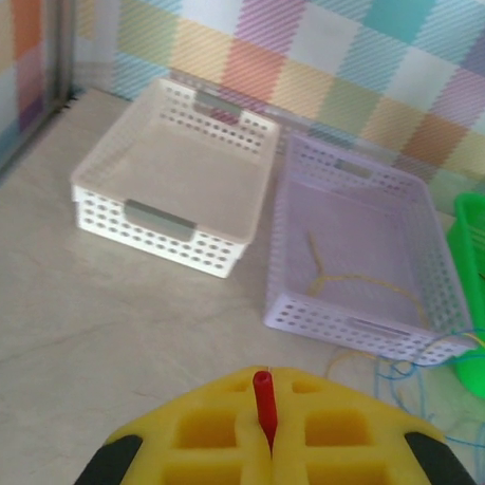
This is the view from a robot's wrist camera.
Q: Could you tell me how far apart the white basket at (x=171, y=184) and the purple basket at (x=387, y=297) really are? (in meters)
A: It's about 0.352 meters.
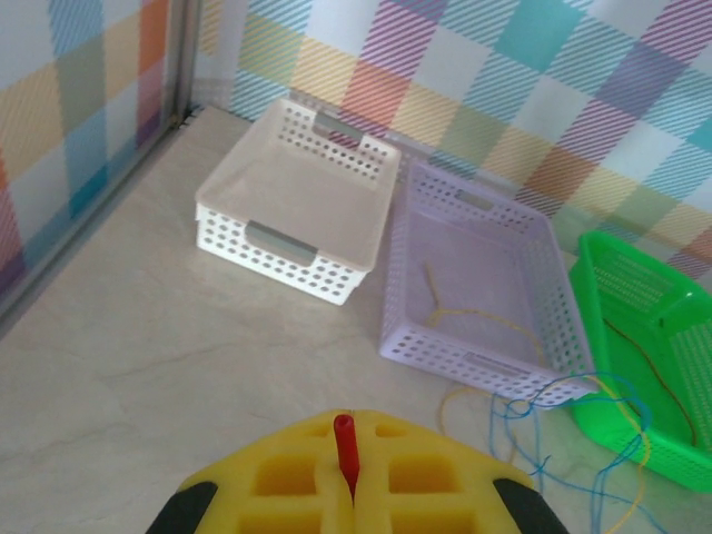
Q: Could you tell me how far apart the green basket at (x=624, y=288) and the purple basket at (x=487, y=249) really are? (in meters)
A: It's about 0.251 meters.
